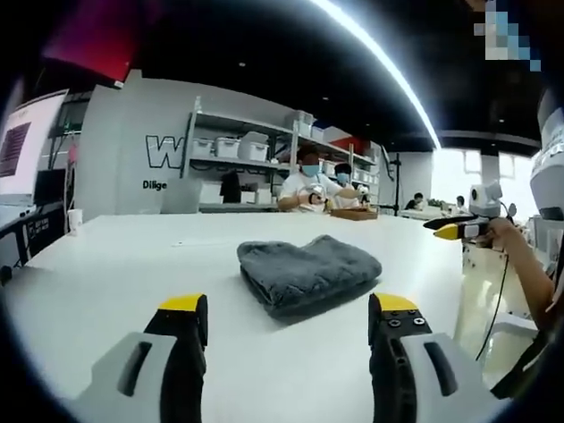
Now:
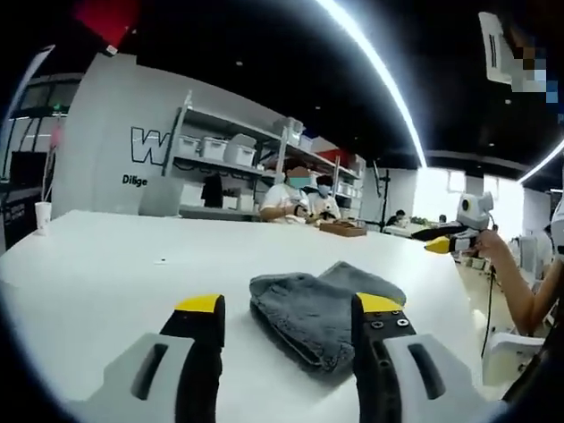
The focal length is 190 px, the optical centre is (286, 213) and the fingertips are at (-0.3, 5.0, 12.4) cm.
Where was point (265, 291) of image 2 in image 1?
[248, 253]
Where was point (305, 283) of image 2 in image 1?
[284, 250]
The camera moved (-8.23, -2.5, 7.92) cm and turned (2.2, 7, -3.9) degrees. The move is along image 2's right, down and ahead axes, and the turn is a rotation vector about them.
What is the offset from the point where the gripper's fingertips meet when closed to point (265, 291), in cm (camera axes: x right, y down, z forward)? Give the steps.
Match in image 1: (248, 253)
Lens distortion: small
With the camera's turn undone = (248, 253) rotated by (-2.2, -7, 3.9) degrees = (220, 259)
Disparity in x = 220 - 265 = -45 px
Pixels from centre = 220 - 286 = -66 px
Depth = (focal length * move right - pixels from centre * move ahead) / disparity = (190 * (-8.23) - (-66) * 7.92) / (-45) = (-1563.7 - (-522.72)) / (-45) = -1040.98 / (-45) = 23.1 cm
Right of the camera ≈ -2.7 cm
Down from the camera ≈ 10.2 cm
Offset = (right, down, depth) - fingertips = (-2.7, 10.2, 23.1) - (-0.3, 5.0, 12.4) = (-2.4, 5.2, 10.7) cm
Between the fingers? no
